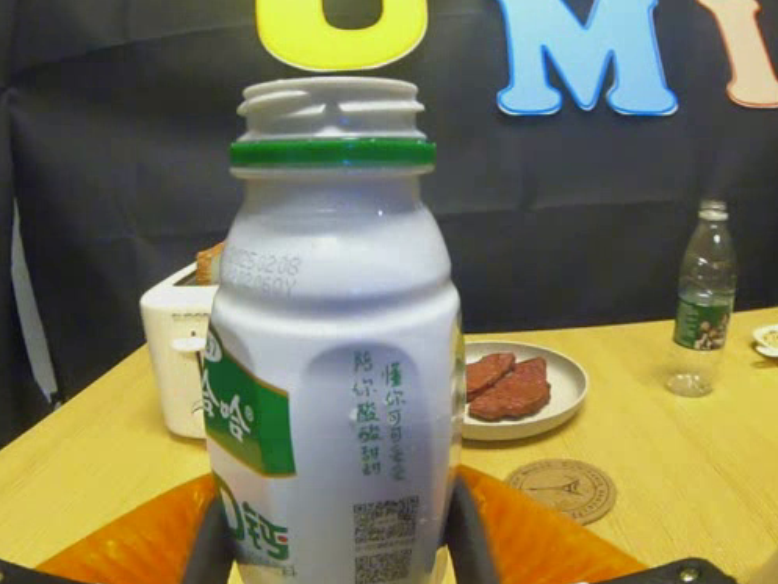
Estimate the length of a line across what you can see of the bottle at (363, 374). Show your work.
True span ≈ 5.0 cm
Opposite edges: (202, 374), (461, 374)
Span in pixels = 461 − 202 = 259 px
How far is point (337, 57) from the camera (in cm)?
70.2
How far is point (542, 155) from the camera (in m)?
0.730
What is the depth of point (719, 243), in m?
0.394
